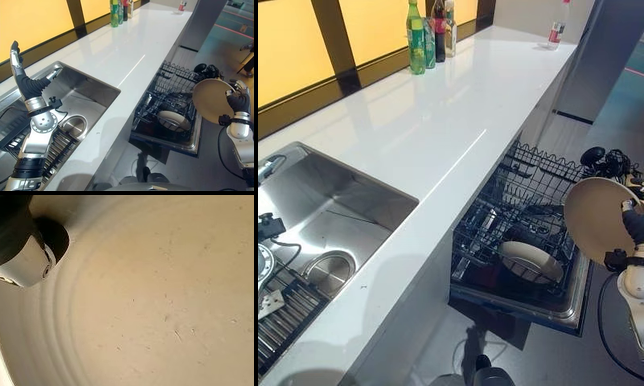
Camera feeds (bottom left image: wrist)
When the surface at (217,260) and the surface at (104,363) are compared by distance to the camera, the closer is the surface at (217,260).
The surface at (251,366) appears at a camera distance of 13.9cm.
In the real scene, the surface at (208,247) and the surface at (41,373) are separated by 10.9cm, point to point.
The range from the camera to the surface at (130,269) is 13.6cm.
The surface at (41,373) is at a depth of 16.2cm.
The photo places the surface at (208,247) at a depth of 12.4cm.
